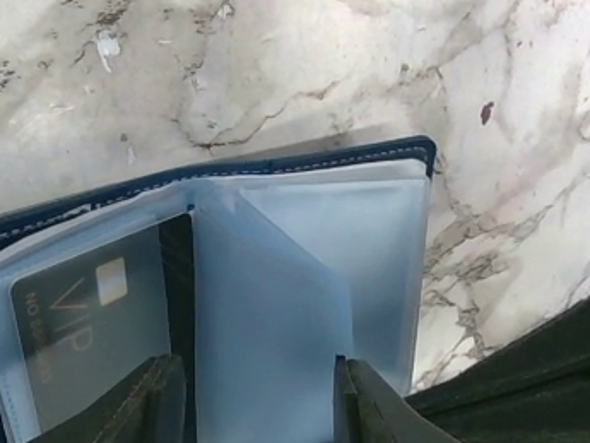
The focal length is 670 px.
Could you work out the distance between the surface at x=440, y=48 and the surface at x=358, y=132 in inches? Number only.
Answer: 1.8
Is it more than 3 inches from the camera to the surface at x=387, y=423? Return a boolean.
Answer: true
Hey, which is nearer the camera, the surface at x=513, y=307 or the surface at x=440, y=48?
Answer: surface at x=440, y=48
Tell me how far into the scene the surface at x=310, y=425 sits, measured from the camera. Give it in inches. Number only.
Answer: 7.1
